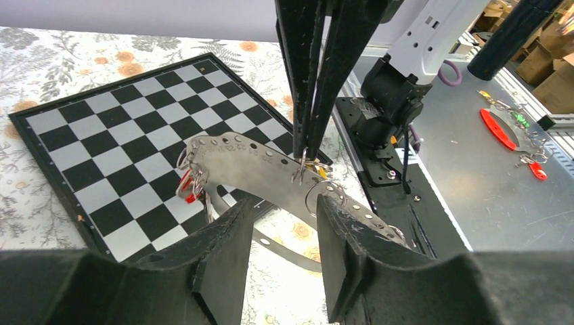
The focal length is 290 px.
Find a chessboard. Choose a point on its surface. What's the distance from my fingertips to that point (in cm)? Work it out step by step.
Where the fingertips would meet: pixel (284, 202), depth: about 14.9 cm
Chessboard: pixel (106, 137), depth: about 38.9 cm
Ahead = object depth - fingertip depth = 38.9 - 14.9 = 24.0 cm
Right of the fingertips: about -24.3 cm
Down from the fingertips: about -5.7 cm
Straight-line distance = sqrt(ahead^2 + right^2 + down^2) = sqrt(24.0^2 + (-24.3)^2 + (-5.7)^2) = 34.6 cm
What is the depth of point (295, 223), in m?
0.393
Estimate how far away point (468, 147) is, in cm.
56.4
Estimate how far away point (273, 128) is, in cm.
46.1
